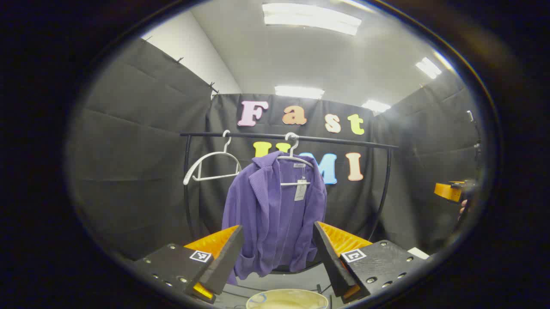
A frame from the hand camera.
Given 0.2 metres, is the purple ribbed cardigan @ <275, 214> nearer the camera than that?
no
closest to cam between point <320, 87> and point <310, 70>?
point <310, 70>
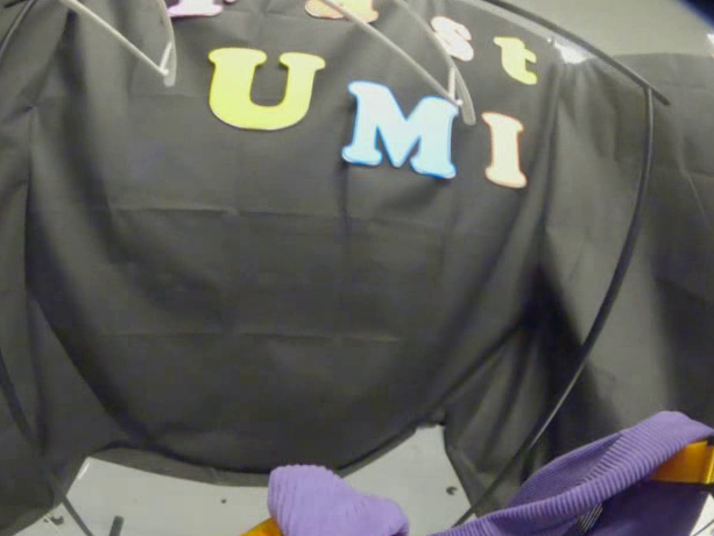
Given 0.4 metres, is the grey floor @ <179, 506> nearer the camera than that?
no
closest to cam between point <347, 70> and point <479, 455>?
point <347, 70>
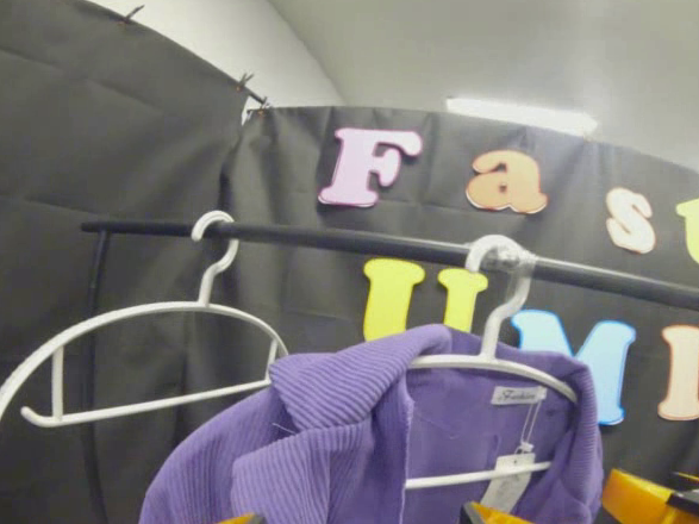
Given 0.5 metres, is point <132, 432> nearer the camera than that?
no
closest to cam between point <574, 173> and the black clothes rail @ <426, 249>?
the black clothes rail @ <426, 249>
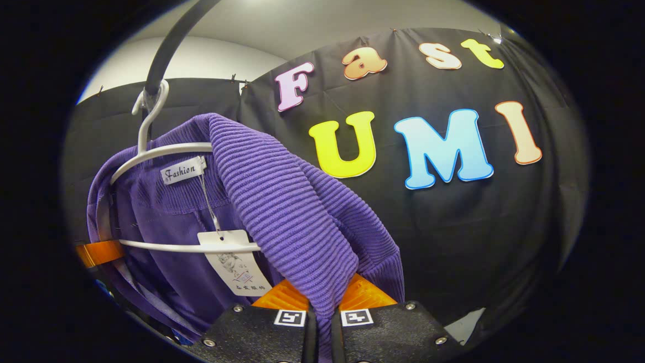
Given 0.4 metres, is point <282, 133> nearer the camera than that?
no
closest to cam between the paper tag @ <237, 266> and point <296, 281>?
point <296, 281>
